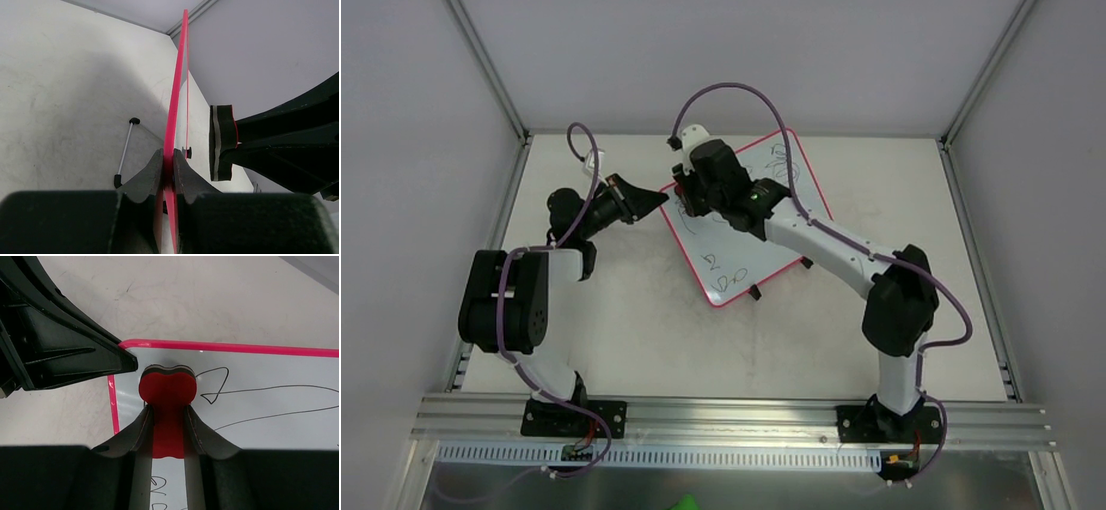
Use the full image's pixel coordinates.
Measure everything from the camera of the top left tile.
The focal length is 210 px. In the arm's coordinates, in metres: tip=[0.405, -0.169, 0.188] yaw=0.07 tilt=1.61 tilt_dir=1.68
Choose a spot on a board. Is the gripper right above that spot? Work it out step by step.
Board: pixel (176, 100)
Spot straight below the gripper: (56, 214)
Offset right in the image ≈ -0.008 m (measured in the arm's xy plane; from this camera angle, the point appears right of the landing spot)
Offset up in the image ≈ 0.038 m
Image right, in the arm's axes = (cos(yaw), sin(yaw)) = (cos(0.07), sin(0.07)) = (0.998, 0.070)
Image up, in the arm's axes = (-sin(yaw), cos(yaw)) = (-0.070, 0.998)
Move = offset right × image right + offset up × image up = -0.008 × (0.998, 0.070) + 0.038 × (-0.070, 0.998) = (-0.011, 0.037) m
New position = tip + move = (0.405, -0.169) + (-0.011, 0.037) = (0.394, -0.132) m
Distance to move = √((-0.011)² + 0.037²) = 0.039 m
Lined up (within 0.02 m)? 0.039 ≥ 0.02, so no
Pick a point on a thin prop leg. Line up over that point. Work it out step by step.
Thin prop leg: pixel (127, 140)
Spot straight below the gripper: (56, 214)
Offset right in the image ≈ 0.073 m
Offset up in the image ≈ 0.154 m
Image right, in the arm's axes = (cos(yaw), sin(yaw)) = (cos(0.07), sin(0.07)) = (0.998, 0.070)
Image up, in the arm's axes = (-sin(yaw), cos(yaw)) = (-0.070, 0.998)
Move = offset right × image right + offset up × image up = 0.073 × (0.998, 0.070) + 0.154 × (-0.070, 0.998) = (0.062, 0.159) m
New position = tip + move = (0.405, -0.169) + (0.062, 0.159) = (0.467, -0.010) m
Distance to move = √(0.062² + 0.159²) = 0.171 m
Lined up to begin with (within 0.02 m)? 0.171 ≥ 0.02, so no
